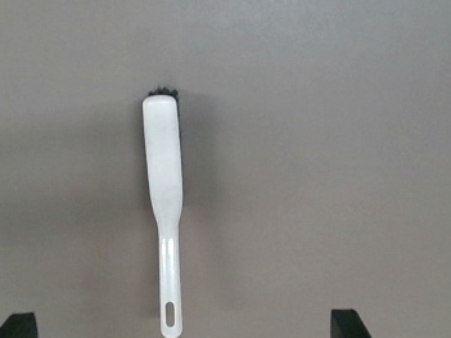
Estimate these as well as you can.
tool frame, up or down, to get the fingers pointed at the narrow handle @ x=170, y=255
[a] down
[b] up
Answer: a
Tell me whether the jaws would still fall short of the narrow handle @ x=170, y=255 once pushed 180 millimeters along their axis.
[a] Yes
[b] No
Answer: a
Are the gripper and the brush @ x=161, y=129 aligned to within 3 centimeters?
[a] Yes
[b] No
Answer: b
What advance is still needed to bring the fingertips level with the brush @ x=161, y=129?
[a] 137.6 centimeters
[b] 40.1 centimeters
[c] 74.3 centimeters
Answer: b
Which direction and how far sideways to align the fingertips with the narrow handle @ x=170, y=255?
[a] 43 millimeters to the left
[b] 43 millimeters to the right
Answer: a
